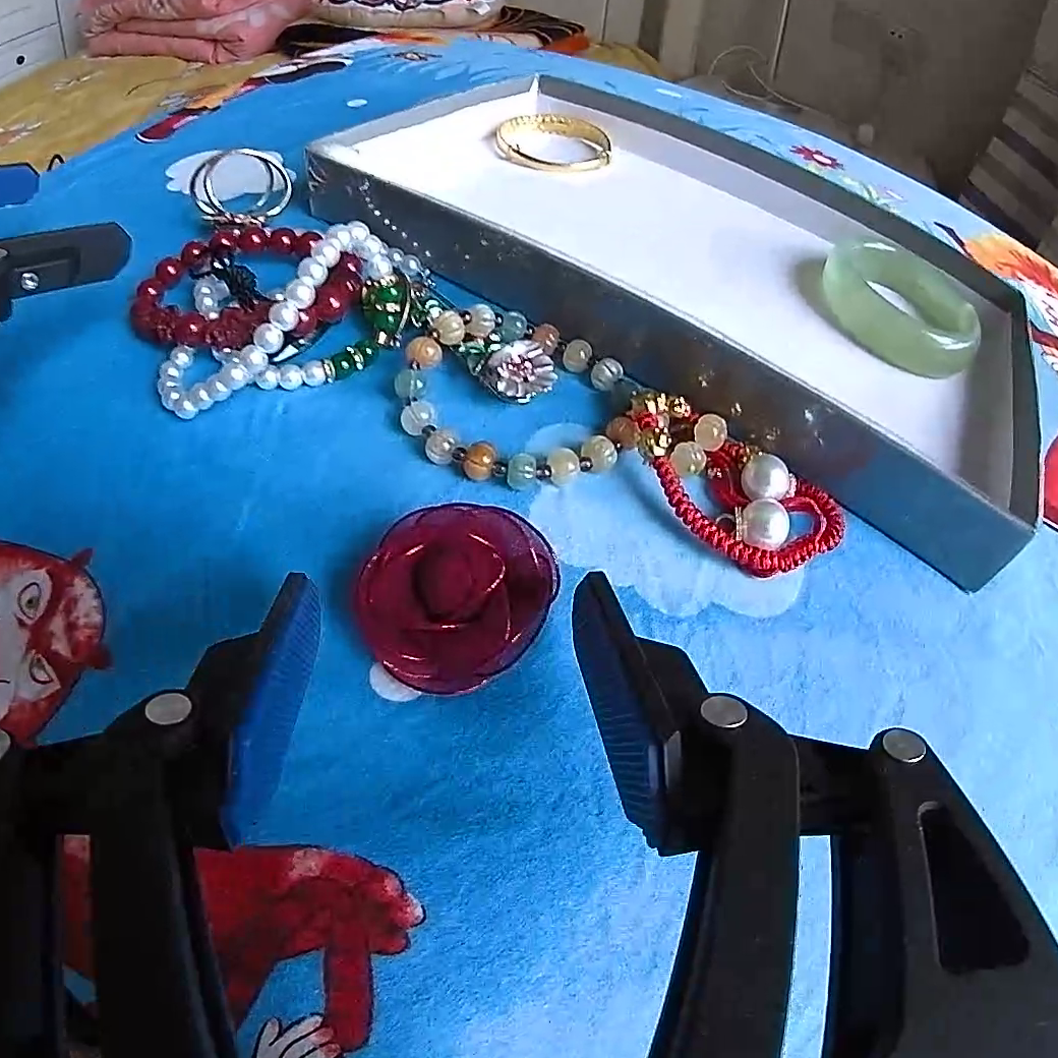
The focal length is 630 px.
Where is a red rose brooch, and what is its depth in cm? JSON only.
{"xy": [457, 615], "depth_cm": 11.4}
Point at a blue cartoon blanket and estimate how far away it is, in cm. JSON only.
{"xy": [340, 478], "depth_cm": 16.4}
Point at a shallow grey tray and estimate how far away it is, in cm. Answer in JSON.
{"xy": [696, 355], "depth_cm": 16.5}
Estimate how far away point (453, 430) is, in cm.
17.3
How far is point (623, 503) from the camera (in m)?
0.16
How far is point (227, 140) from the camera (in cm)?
32.8
